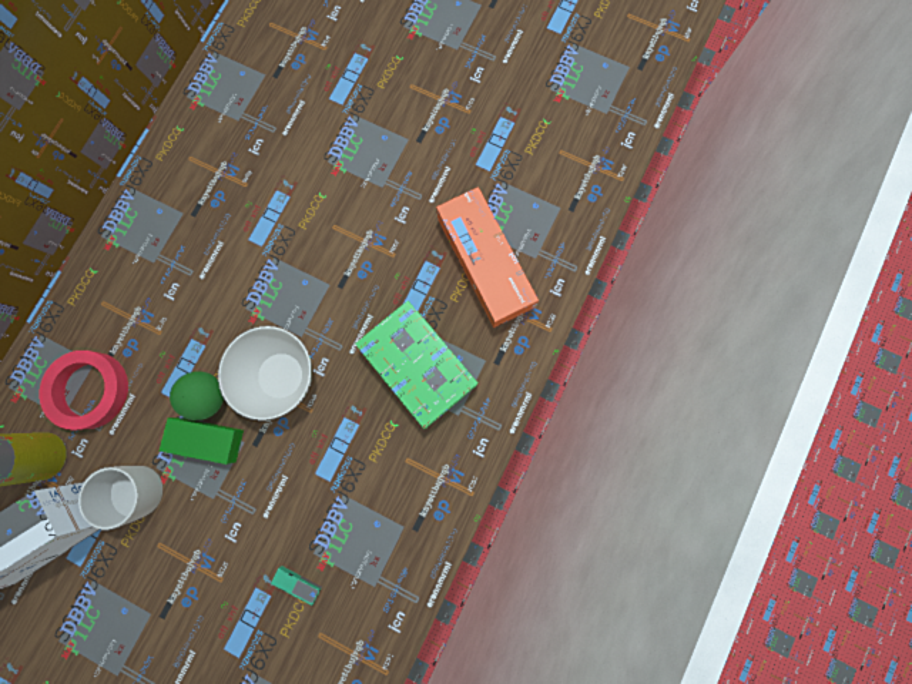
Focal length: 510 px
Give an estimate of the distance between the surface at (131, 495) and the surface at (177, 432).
About 4.5 inches
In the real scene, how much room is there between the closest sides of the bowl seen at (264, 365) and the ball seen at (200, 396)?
About 0.6 inches
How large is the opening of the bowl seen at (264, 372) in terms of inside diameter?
About 4.7 inches
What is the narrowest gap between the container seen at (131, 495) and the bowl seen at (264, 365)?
About 6.0 inches
